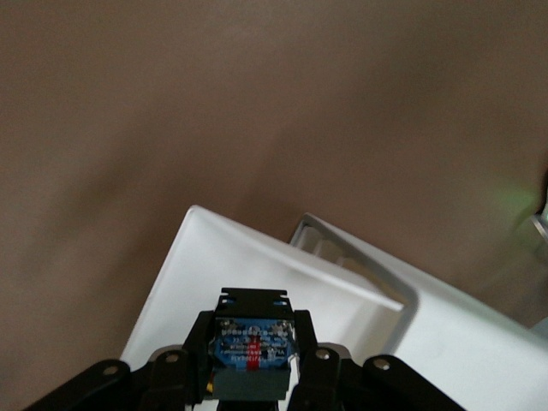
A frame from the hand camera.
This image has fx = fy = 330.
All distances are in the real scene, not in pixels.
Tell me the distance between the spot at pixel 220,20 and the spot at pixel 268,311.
~40.2cm
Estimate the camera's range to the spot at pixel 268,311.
Approximately 14.5cm.
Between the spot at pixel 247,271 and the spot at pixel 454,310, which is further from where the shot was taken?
The spot at pixel 247,271, it's more distant.
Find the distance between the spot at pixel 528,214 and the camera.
The spot at pixel 528,214 sits about 59.1cm away.
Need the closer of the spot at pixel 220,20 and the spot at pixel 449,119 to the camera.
It looks like the spot at pixel 220,20 is nearer.
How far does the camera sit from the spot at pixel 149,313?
The camera is 26.4cm from the spot at pixel 149,313.
